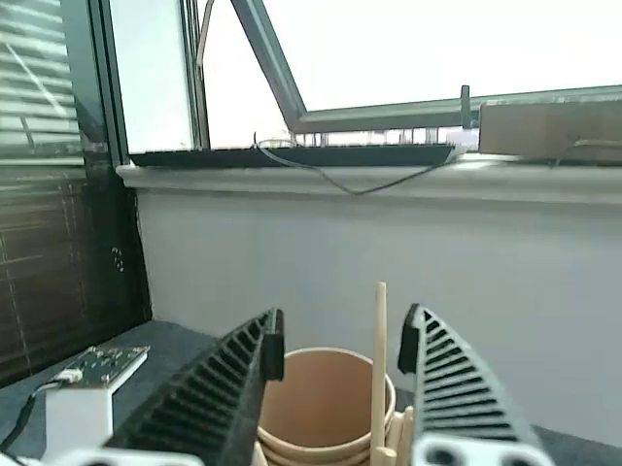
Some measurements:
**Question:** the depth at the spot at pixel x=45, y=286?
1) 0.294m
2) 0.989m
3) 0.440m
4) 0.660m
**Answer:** 4

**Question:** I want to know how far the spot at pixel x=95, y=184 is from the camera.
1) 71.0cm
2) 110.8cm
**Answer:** 1

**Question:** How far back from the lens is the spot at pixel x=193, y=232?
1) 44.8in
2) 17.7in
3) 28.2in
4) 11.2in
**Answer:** 3

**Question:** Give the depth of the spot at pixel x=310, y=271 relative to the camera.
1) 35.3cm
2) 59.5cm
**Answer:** 2

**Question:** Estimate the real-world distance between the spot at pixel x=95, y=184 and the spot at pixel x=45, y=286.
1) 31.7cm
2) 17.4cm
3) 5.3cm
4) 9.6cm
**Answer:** 2

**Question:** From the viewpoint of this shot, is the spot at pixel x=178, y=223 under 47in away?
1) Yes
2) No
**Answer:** 1

